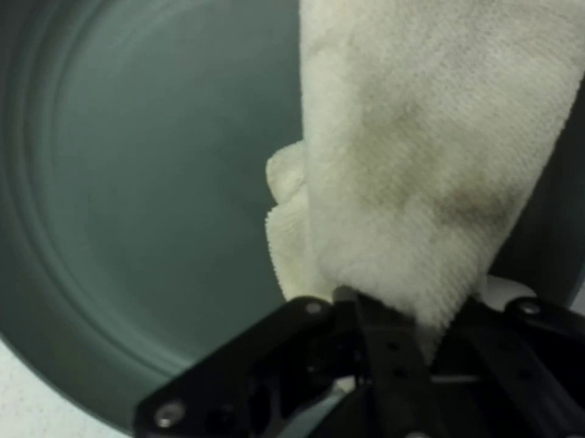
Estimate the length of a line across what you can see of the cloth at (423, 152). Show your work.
Actual span: about 6.6 cm
Edges: (303, 128), (539, 176)
Span in the image = sqrt((539 - 303)^2 + (176 - 128)^2) = 241 px
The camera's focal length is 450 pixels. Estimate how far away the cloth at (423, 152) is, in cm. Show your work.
Distance from the camera = focal length * actual span / span in the image = 450 * 6.6 / 241 = 12.3 cm
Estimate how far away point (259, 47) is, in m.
0.178
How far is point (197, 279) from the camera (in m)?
0.207
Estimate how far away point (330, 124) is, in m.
0.130
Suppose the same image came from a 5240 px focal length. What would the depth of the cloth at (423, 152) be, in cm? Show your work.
Distance from the camera = focal length * actual span / span in the image = 5240 * 6.6 / 241 = 143.5 cm
